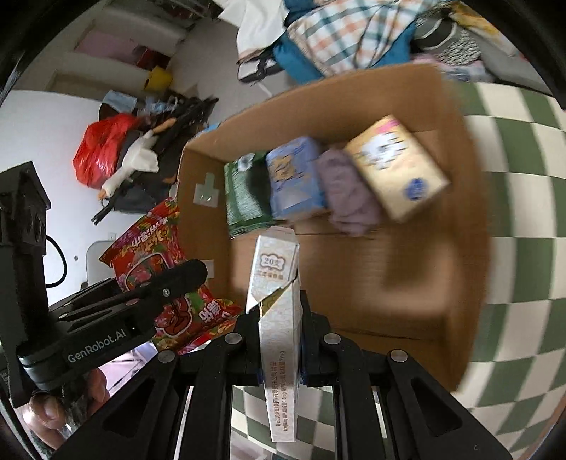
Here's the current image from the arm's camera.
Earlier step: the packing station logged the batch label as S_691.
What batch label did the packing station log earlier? The packing station logged the batch label S_691.
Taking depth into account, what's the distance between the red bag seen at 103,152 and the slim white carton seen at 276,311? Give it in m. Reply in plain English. As the crow flies, the red bag seen at 103,152 to the slim white carton seen at 276,311 is 1.857 m.
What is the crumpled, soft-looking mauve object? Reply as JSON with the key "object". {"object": "bunched-up piece of fabric"}
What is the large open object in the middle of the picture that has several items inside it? It is an open cardboard box.
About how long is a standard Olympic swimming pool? 50 metres
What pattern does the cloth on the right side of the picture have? It has a green and white checkered pattern.
